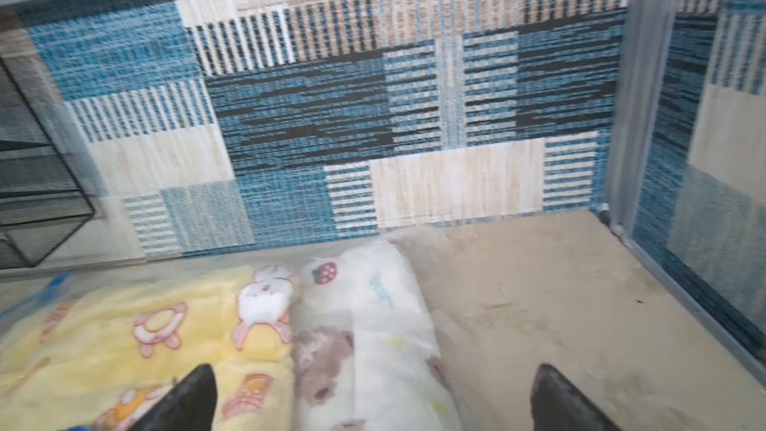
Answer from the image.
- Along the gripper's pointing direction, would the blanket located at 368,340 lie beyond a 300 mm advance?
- no
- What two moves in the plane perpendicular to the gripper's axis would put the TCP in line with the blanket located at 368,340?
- left by 8 mm, down by 174 mm
